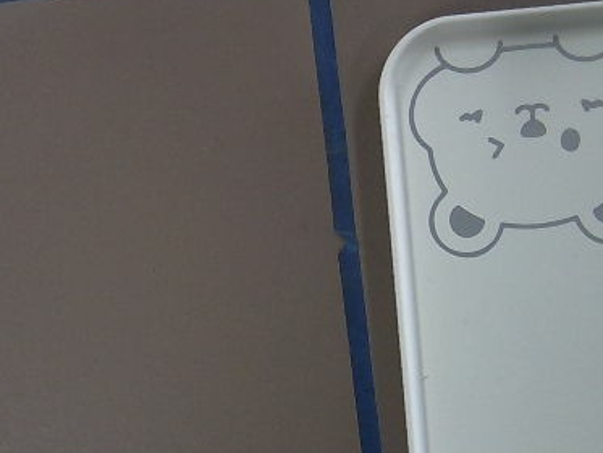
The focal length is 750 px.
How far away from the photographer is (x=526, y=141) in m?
0.357

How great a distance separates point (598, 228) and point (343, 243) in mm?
120

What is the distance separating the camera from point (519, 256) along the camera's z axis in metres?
0.360

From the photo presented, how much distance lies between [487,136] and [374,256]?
0.077 metres

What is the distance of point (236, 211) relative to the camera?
35.8 cm

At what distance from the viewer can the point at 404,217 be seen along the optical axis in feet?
1.170

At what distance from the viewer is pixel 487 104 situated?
1.165 ft

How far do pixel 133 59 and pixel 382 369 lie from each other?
0.622 ft

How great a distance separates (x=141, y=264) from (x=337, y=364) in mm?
106

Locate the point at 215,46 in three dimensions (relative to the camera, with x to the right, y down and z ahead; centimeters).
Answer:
(-4.0, -8.4, 35.3)

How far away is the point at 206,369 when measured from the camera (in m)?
0.363

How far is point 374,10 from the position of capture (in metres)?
0.353

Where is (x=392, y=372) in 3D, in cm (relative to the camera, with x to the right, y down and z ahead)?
(4.4, 7.1, 36.4)

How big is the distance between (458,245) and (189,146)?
13.5cm

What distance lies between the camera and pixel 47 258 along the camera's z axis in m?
0.358

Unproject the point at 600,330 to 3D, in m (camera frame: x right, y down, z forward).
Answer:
(0.142, 0.050, 0.362)

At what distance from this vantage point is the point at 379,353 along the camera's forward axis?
363 millimetres

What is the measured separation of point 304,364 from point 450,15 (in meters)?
0.178
